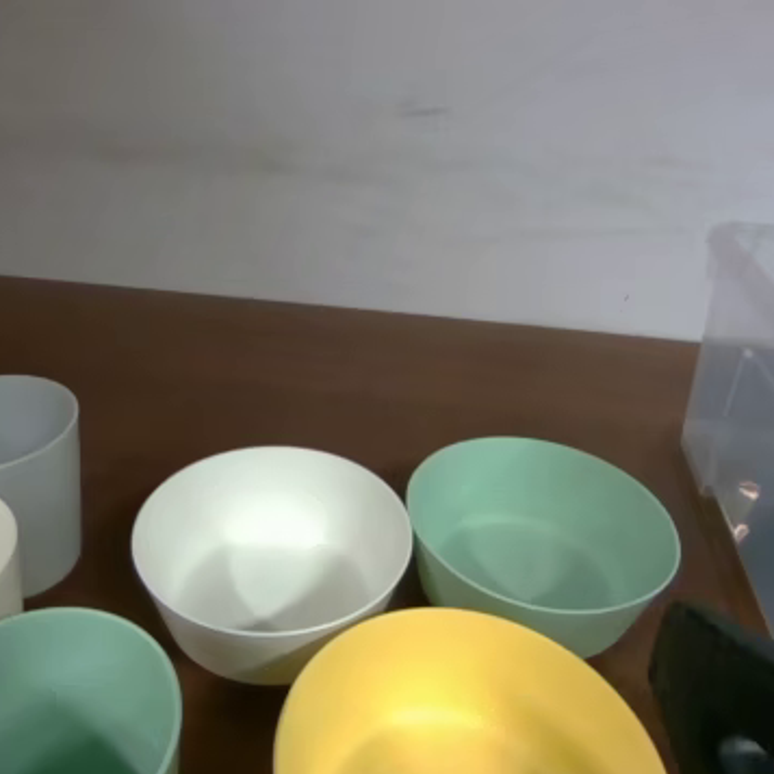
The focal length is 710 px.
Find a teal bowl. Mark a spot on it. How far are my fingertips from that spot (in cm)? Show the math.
Where the fingertips would meet: pixel (319, 641), depth ≈ 9.5 cm
Teal bowl: pixel (547, 538), depth ≈ 36.6 cm
Ahead = object depth − fingertip depth = 36.6 − 9.5 = 27.1 cm
Right of the fingertips ≈ 11.6 cm
Down from the fingertips ≈ 4.3 cm
Straight-line distance = √(ahead² + right² + down²) = √(27.1² + 11.6² + 4.3²) = 29.8 cm
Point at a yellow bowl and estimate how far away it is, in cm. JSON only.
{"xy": [441, 694], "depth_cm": 26.6}
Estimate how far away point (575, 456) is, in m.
0.36
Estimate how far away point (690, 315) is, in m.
0.59
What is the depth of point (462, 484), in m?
0.37
